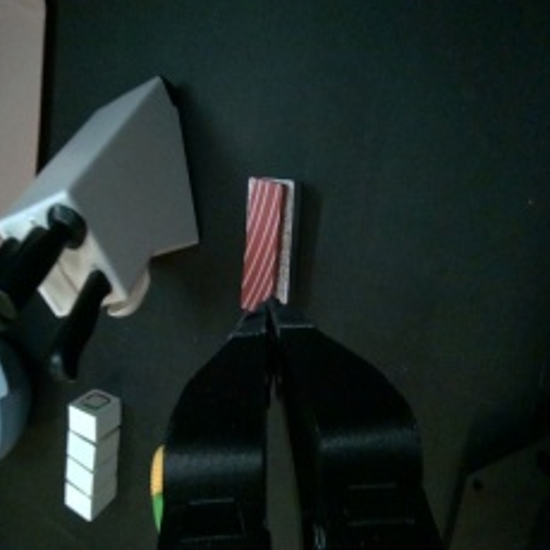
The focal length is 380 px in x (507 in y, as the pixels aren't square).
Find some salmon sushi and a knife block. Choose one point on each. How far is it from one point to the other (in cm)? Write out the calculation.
Salmon sushi: pixel (269, 245), depth ≈ 28.0 cm
Knife block: pixel (118, 192), depth ≈ 24.3 cm
Gap in the image plane ≈ 10.2 cm
Depth gap = 28.0 - 24.3 = 3.7 cm
Total distance = √(gap in the image plane² + depth gap²) = √(10.2² + 3.7²) = 10.9 cm
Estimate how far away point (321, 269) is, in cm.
29.6
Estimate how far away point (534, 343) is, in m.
0.241
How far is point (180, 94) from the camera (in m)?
0.331
